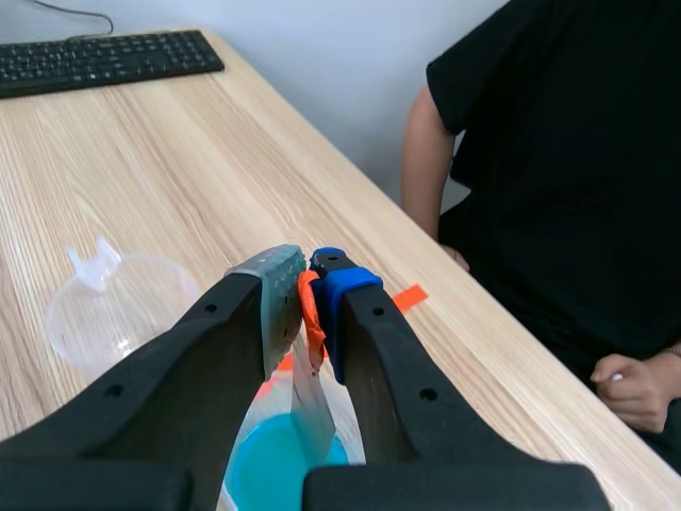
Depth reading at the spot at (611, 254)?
roughly 0.536 m

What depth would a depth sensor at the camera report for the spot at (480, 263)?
roughly 0.653 m

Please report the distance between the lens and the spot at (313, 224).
roughly 0.482 m

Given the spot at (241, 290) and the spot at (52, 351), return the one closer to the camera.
the spot at (241, 290)

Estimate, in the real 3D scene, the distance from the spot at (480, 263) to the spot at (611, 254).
roughly 0.179 m

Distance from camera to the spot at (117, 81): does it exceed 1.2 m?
no

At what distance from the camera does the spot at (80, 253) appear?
roughly 0.402 m

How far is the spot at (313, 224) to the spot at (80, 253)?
roughly 0.238 m

